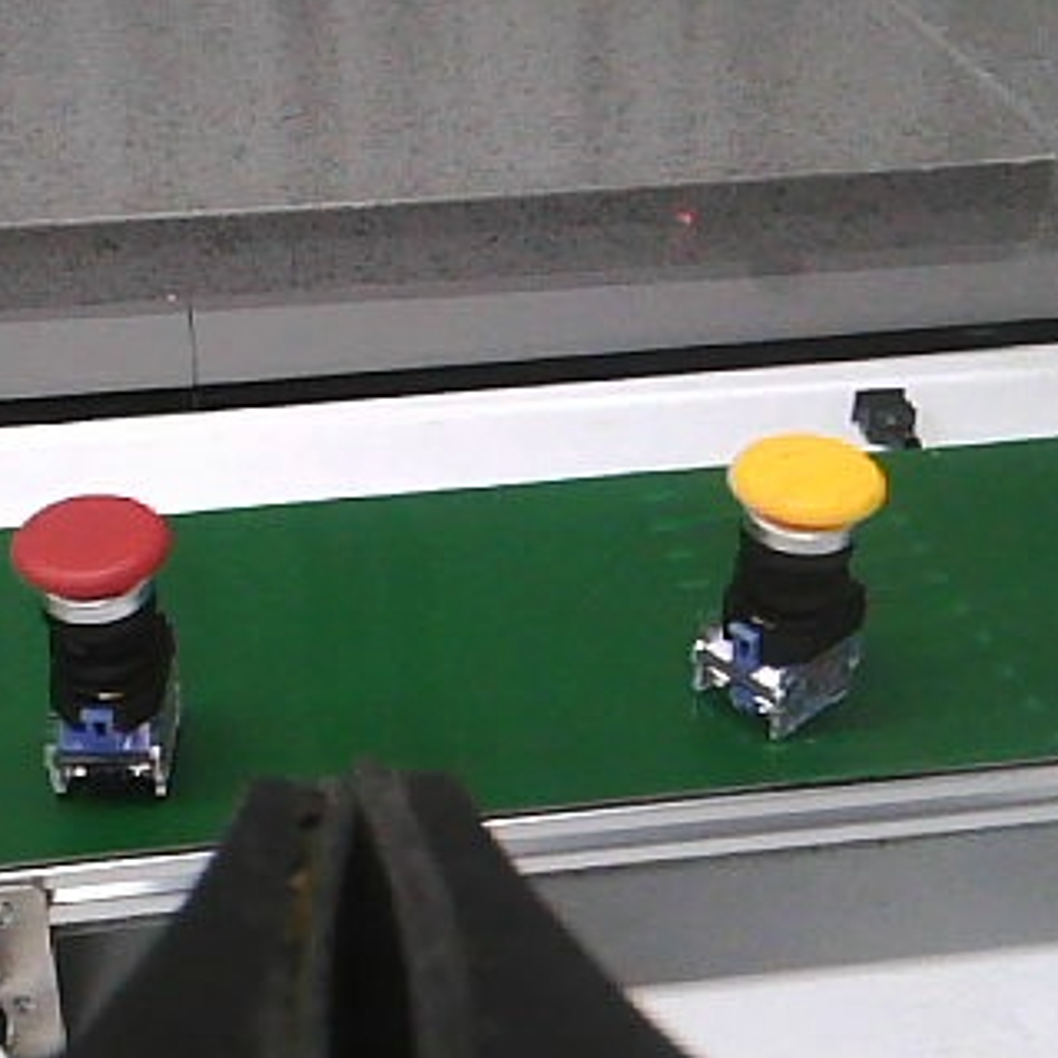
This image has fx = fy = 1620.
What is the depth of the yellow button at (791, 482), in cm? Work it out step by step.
Physical span ≈ 3.7 cm
Opposite edges: (731, 482), (883, 482)
Span in pixels = 883 - 731 = 152 px
Depth = focal length × physical span / span in pixels = 1620 × 3.7 / 152 = 39.4 cm
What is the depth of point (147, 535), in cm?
39.9
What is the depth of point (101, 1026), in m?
0.08
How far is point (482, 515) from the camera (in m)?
0.52
